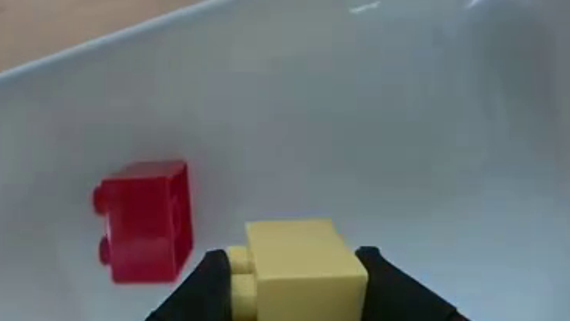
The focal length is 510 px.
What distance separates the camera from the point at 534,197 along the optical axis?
178mm

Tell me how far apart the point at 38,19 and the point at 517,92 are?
162 millimetres

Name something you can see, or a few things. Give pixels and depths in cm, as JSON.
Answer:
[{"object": "small yellow studded block", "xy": [301, 317], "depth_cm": 8.5}, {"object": "small red block", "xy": [145, 222], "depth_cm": 14.4}]

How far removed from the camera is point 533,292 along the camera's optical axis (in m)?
0.184

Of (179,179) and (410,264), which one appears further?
(410,264)

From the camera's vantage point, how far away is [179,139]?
172 millimetres

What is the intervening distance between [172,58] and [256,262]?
0.329 ft

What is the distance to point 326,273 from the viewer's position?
3.37 inches

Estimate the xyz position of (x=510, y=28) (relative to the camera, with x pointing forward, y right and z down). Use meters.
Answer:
(0.169, 0.071, -0.042)

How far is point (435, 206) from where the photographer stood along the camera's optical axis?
0.584 ft

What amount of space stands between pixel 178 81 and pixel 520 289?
0.140 meters

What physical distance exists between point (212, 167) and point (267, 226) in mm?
66

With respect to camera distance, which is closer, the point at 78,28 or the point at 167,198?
the point at 167,198

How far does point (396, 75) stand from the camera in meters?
0.170

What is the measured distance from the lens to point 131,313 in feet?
0.589

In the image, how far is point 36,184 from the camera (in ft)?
0.567

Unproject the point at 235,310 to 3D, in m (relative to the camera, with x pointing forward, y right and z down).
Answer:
(0.086, -0.009, 0.026)
